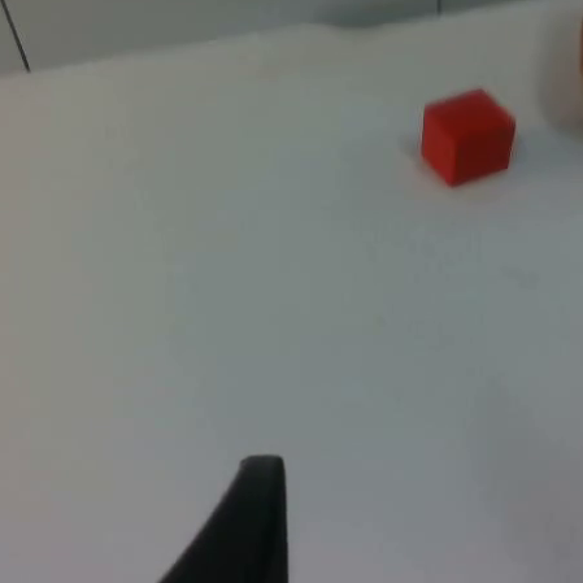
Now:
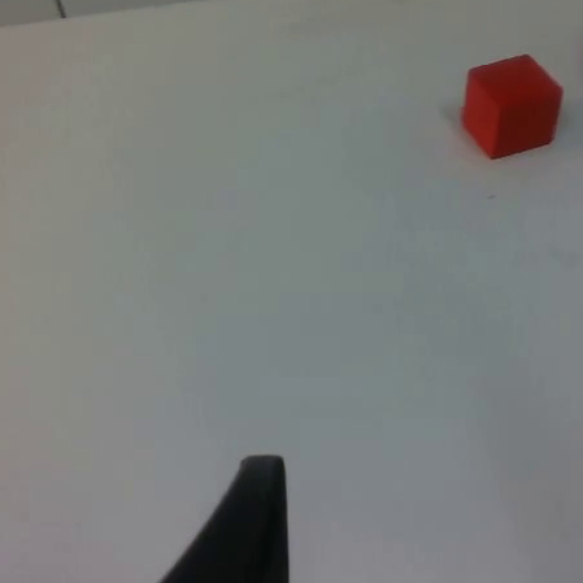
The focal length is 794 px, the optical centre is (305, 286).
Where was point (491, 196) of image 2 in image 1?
[452, 225]
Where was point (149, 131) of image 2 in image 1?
[117, 175]
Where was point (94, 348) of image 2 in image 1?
[67, 391]
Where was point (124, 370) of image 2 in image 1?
[97, 412]
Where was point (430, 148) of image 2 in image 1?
[391, 181]
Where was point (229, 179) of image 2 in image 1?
[196, 219]
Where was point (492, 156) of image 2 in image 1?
[451, 184]
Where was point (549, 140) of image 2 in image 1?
[505, 167]
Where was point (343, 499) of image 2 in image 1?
[319, 529]
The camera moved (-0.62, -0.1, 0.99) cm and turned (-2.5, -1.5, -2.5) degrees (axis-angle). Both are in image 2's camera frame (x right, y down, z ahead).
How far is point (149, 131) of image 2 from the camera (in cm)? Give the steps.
Match in image 1: (117, 175)
Lens distortion: small
Corrected for the turn = (117, 175) rotated by (2.5, 1.5, 2.5) degrees = (143, 133)
Shift in x = 143 − 149 = -6 px, too small to triangulate
Depth ≈ 61.1 cm
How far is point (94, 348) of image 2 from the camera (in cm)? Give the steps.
Match in image 1: (67, 391)
Lens distortion: small
Corrected for the turn = (67, 391) rotated by (2.5, 1.5, 2.5) degrees = (87, 345)
Shift in x = 87 − 94 = -7 px, too small to triangulate
Depth ≈ 47.7 cm
